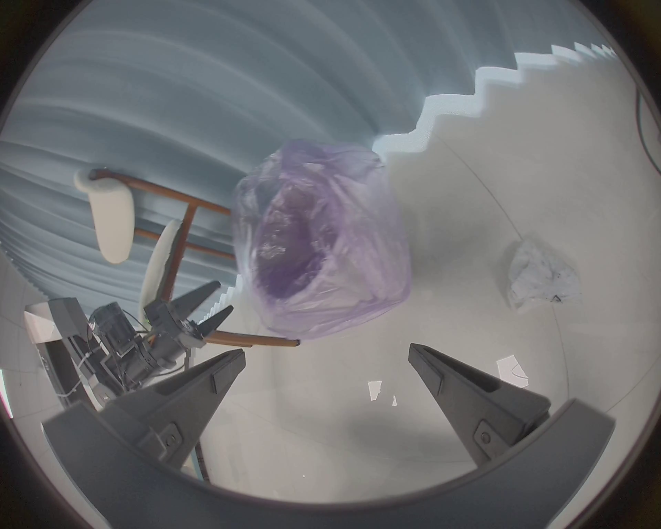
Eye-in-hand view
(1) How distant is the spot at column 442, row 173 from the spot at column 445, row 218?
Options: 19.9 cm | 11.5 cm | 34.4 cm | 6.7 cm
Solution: 11.5 cm
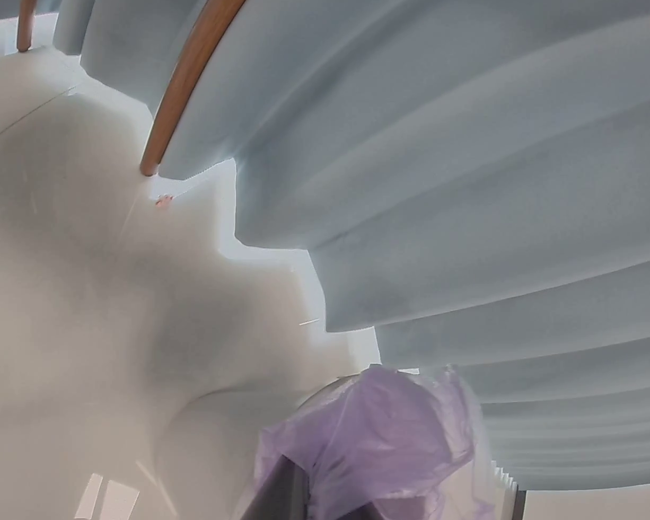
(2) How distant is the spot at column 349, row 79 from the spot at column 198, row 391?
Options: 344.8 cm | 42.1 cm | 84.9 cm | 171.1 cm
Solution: 42.1 cm
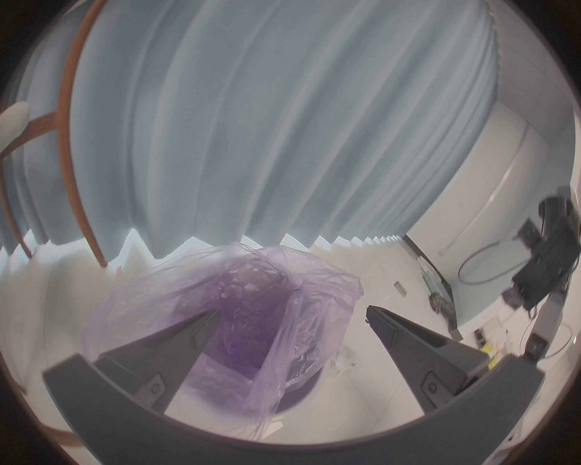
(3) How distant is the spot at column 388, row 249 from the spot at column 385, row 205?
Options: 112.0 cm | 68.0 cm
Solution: 68.0 cm
